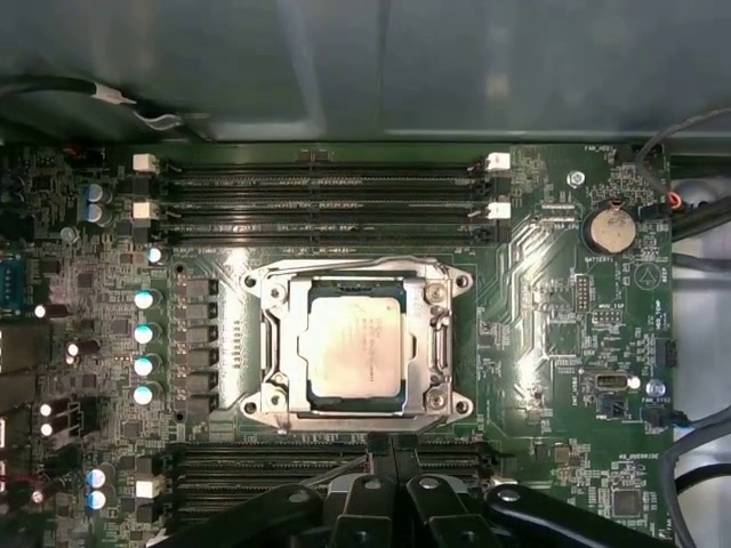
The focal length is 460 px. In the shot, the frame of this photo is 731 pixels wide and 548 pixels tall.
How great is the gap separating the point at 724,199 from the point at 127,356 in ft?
0.940

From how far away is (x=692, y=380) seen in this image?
21.5 centimetres

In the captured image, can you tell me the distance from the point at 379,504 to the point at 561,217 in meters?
0.155

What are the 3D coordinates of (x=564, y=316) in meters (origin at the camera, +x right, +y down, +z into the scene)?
(0.091, 0.017, 0.203)

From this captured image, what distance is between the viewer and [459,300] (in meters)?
0.203

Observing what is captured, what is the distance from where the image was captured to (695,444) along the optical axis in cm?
17.7

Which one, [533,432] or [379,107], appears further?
[533,432]

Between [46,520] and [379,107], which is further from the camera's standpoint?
[46,520]

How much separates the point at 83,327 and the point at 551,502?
19.6cm

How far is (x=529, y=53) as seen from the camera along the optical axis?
132 millimetres

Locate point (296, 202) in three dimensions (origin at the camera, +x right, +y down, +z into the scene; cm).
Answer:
(-3.0, -3.4, 20.2)

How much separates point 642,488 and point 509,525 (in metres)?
0.141

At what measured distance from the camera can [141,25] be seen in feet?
0.399

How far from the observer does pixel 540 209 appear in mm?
204

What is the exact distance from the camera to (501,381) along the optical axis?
0.663 feet

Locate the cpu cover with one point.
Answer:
[428,285]

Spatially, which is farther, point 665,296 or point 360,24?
point 665,296

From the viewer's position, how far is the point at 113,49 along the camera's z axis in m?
0.134
